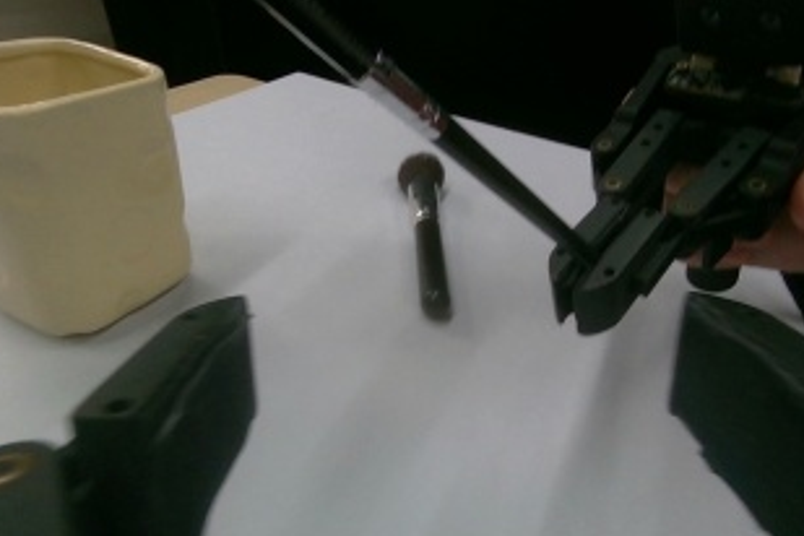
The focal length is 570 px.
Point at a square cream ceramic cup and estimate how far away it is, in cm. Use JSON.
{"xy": [35, 120], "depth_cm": 19.6}
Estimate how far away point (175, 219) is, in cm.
27.0
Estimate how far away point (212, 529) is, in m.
0.19
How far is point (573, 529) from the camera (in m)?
0.21
